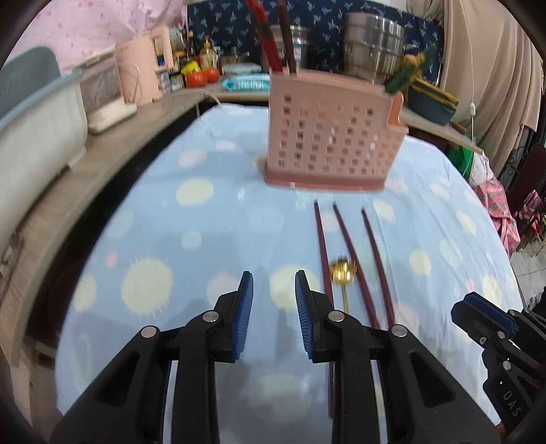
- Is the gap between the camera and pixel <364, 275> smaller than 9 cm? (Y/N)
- N
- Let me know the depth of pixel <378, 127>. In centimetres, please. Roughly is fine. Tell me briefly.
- Measured from the camera, pixel <378, 127> is 21 cm away.
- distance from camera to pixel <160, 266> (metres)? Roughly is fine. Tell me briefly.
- Pixel <160, 266> sits 0.19 m from the camera.
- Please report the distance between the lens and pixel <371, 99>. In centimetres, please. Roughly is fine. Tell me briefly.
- Pixel <371, 99> is at a depth of 18 cm.
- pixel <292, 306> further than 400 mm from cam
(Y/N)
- N
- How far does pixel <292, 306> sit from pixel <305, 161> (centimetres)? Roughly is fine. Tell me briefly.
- The distance of pixel <305, 161> from pixel <292, 306> is about 17 cm.
